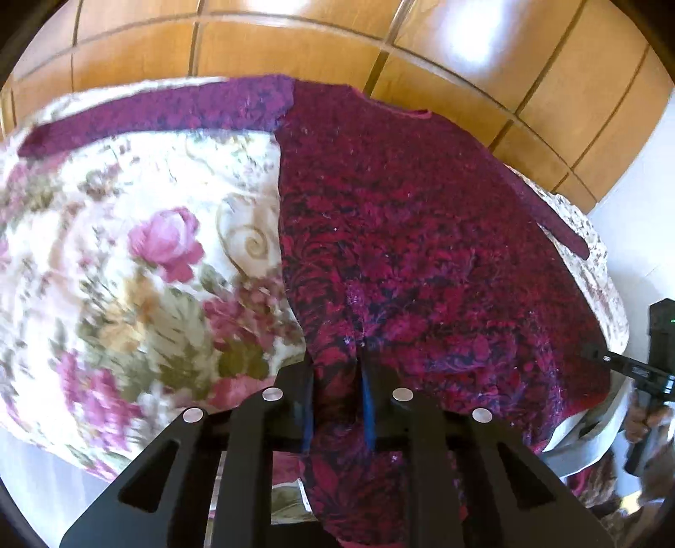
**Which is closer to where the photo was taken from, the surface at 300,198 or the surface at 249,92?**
the surface at 300,198

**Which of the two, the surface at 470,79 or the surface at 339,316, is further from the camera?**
the surface at 470,79

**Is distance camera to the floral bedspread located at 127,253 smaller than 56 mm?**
no

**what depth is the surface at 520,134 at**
513 mm

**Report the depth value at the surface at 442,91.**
445 mm

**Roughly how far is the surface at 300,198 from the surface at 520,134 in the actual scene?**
744 mm

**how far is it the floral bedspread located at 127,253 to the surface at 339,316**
142 mm

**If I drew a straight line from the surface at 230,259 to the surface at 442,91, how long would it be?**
603 mm

